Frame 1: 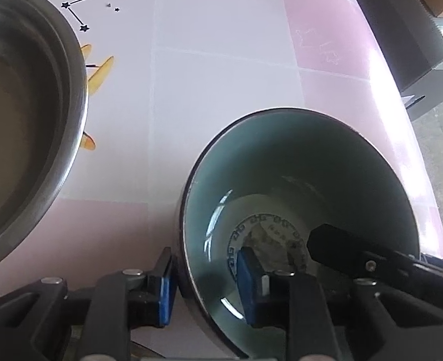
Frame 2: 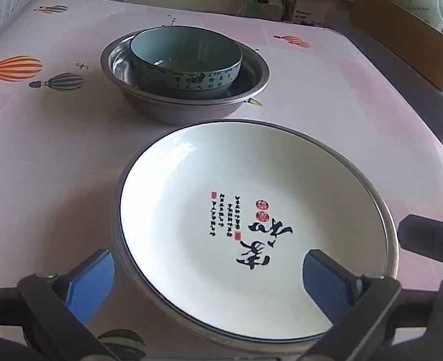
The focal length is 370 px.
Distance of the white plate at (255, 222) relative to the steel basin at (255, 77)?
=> roughly 16.5 cm
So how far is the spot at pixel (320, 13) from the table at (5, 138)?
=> roughly 150.4 cm
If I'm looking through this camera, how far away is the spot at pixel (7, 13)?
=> roughly 90.8 cm
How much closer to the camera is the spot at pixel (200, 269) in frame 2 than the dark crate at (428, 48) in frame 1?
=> 29.0 cm
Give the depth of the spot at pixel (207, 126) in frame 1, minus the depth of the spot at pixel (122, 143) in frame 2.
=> -10.9 cm
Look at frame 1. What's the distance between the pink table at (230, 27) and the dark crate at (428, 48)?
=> roughly 45.2 cm
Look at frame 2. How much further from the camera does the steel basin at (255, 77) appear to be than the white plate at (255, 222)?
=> roughly 9.8 cm
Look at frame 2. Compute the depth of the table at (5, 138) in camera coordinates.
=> roughly 29.9 cm
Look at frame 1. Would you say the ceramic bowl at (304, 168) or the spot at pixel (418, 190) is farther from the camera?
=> the spot at pixel (418, 190)
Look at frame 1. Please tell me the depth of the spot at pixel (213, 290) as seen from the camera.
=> roughly 15.7 cm
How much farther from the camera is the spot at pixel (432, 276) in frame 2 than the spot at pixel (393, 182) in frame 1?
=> 10.6 cm
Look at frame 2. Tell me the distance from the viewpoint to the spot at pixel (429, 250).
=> roughly 14.4 cm
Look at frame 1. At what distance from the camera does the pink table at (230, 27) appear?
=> roughly 24.5 cm
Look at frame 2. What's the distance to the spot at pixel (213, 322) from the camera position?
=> roughly 19.5 cm
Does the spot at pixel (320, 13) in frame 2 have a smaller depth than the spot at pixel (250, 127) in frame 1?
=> no
